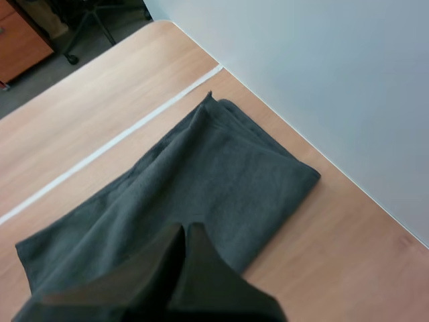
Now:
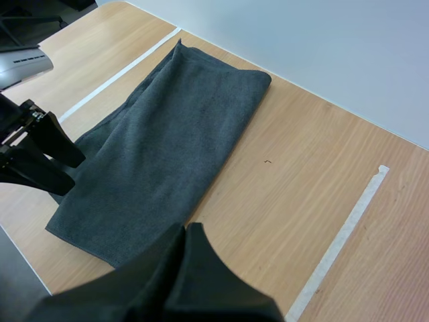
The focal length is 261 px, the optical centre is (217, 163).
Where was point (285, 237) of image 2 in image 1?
out of view
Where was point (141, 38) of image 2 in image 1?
[174, 76]
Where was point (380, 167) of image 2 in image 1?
out of view
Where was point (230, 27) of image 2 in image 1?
[276, 87]
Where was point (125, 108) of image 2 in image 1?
[130, 177]
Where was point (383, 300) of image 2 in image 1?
out of view
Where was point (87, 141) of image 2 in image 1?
[81, 214]
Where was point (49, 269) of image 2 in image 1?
out of view
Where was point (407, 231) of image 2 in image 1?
out of view
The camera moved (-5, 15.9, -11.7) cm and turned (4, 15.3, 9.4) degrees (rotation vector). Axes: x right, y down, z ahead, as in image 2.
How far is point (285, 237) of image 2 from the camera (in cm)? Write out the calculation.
In image 1: out of view, so can't triangulate
Estimated depth ~ 31.1 cm
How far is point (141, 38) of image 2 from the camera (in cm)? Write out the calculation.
In image 1: (174, 76)
Lens distortion: small
Corrected for the turn = (174, 76) rotated by (-4, -15.3, -9.4) degrees = (86, 104)
Parallax in y = 104 - 38 = 66 px
Pixels from centre = 104 - 163 = -59 px
Depth = (focal length * move down - pixels from centre * move ahead) / parallax = (261 * 15.9 - (-59) * (-11.7)) / 66 = (4149.9 - 690.3) / 66 = 3459.6 / 66 = 52.4 cm
